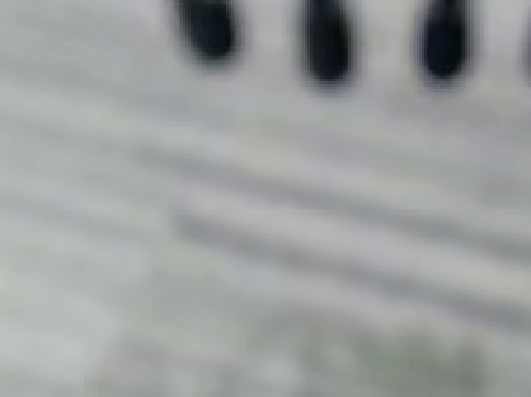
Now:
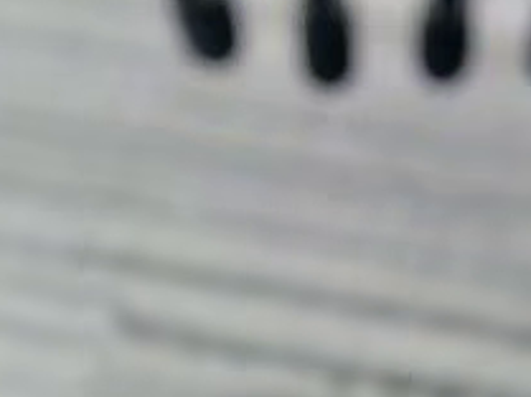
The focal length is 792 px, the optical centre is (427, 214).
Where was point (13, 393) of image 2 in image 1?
[75, 283]
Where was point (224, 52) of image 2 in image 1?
on the gripper
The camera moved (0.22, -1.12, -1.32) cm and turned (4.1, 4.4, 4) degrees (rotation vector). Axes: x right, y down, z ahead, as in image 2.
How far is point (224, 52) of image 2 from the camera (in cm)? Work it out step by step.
In image 1: it moves with the camera, so can't triangulate
Estimated depth ~ 19.0 cm
